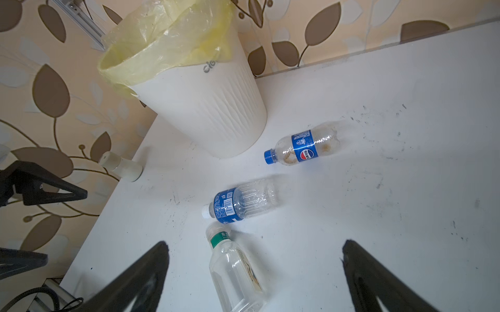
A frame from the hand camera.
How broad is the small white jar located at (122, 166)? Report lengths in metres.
I'd put it at 0.059 metres.

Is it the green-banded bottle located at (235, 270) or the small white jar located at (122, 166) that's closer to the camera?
The green-banded bottle is nearer the lens.

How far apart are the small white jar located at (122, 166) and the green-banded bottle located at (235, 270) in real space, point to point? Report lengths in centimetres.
I get 51.3 centimetres.

